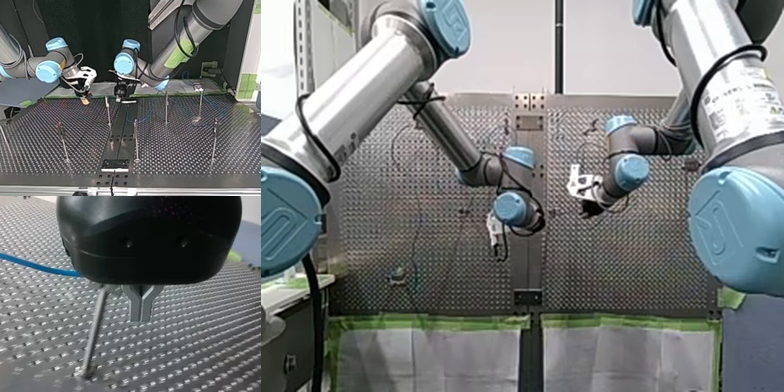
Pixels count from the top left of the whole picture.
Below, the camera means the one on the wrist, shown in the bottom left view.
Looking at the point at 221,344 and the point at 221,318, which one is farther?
the point at 221,318

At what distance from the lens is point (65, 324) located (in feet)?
1.012

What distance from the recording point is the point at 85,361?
0.244m

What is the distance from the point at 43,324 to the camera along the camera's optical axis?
0.983ft

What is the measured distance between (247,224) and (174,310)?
104.5cm

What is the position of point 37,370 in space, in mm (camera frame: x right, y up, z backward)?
(-91, -74, -237)

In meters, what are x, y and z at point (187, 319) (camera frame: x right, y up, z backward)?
(0.092, -0.041, -0.407)

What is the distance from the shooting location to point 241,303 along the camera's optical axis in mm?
528

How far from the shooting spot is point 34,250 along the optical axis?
0.469m

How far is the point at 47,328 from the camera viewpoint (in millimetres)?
294

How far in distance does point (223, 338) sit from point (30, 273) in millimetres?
317

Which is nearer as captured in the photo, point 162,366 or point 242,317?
point 162,366

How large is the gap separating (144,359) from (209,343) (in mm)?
121

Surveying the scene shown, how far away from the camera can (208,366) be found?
319mm

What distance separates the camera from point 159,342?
331mm

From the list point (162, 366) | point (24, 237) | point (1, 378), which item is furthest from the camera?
point (24, 237)

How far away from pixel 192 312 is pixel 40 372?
0.280m
